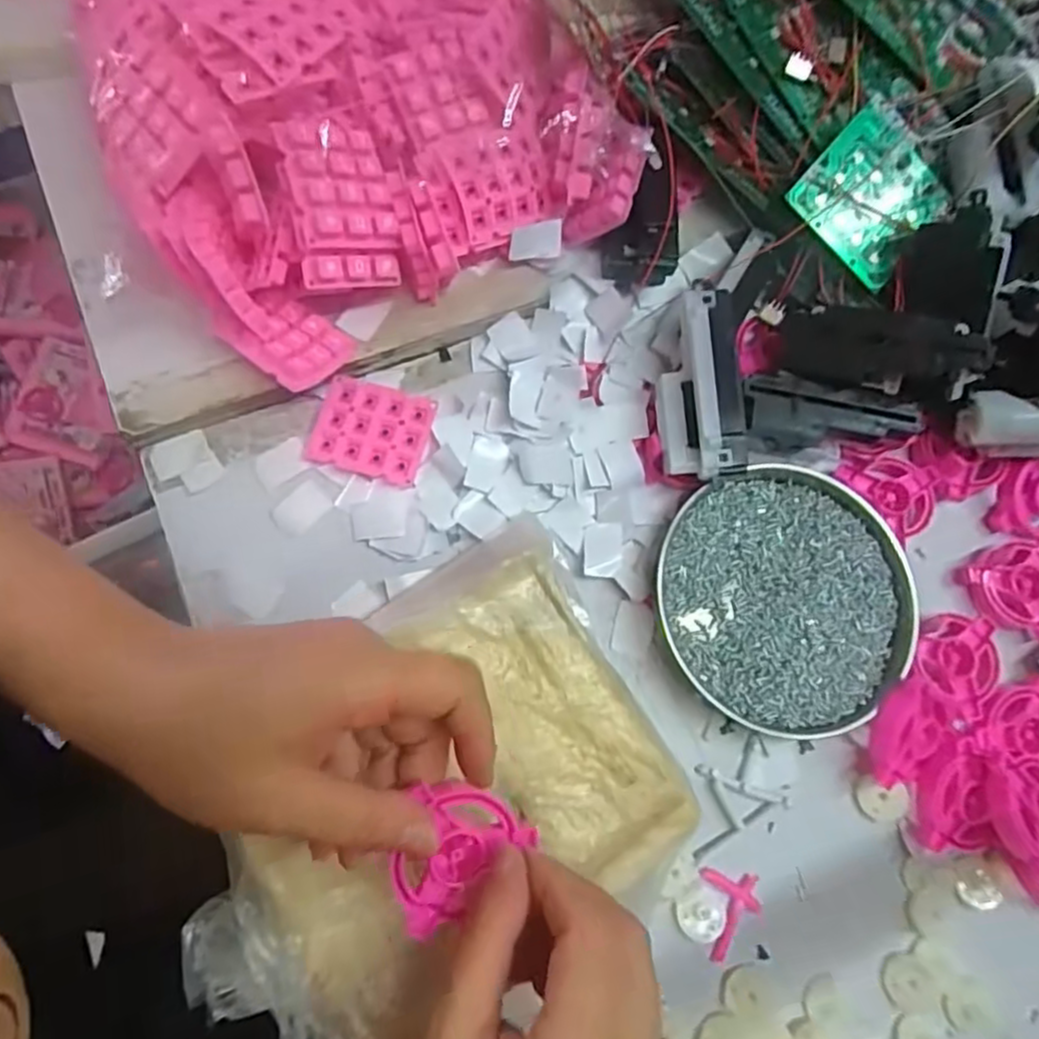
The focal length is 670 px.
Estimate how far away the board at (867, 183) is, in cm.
36.0
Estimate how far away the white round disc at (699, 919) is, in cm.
31.7
